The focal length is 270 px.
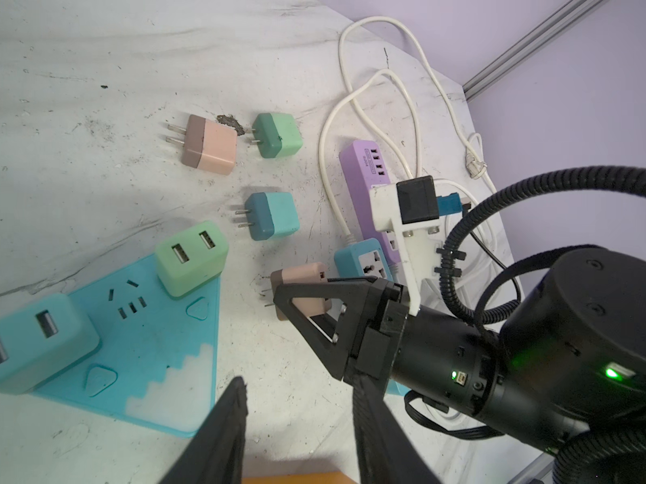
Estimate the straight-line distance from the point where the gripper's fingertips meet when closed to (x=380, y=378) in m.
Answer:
0.092

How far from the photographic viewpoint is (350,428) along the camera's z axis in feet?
0.926

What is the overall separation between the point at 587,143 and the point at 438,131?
0.940 ft

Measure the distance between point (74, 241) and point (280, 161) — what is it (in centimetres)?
20.8

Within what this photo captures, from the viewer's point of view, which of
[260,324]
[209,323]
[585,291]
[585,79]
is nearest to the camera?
[585,291]

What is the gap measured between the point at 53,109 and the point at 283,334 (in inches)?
10.49

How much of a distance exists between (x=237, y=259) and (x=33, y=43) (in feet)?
0.787

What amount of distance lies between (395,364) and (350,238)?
171 mm

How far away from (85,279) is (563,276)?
29.3 centimetres

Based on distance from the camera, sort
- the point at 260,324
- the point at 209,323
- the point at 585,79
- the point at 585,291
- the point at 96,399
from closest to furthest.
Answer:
the point at 585,291 < the point at 96,399 < the point at 209,323 < the point at 260,324 < the point at 585,79

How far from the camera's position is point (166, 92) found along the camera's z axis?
0.873 feet

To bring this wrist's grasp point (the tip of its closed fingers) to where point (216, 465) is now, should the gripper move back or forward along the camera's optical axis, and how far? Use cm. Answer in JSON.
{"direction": "back", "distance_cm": 3.3}

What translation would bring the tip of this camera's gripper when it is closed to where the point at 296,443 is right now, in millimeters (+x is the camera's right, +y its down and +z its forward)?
(-17, 120, 153)

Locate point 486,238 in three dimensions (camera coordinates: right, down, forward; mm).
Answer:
(310, -7, 543)

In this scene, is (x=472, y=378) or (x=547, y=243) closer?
(x=472, y=378)

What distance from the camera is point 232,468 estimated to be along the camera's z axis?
0.251 ft

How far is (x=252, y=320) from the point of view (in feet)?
0.836

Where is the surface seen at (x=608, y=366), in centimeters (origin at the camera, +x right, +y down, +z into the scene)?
(11.0, 4.5, 11.4)

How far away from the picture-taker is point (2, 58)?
197 mm

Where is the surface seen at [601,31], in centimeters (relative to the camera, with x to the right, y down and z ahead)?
(53.5, -38.0, 55.4)

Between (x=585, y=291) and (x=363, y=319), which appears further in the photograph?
(x=363, y=319)

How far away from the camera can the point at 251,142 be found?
30.3cm

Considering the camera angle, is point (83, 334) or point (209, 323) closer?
point (83, 334)

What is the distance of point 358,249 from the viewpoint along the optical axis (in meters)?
0.313

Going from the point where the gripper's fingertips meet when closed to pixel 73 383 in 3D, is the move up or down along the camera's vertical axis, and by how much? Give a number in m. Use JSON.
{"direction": "down", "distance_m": 0.026}

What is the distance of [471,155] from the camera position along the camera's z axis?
1.937ft

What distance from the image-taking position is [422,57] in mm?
585
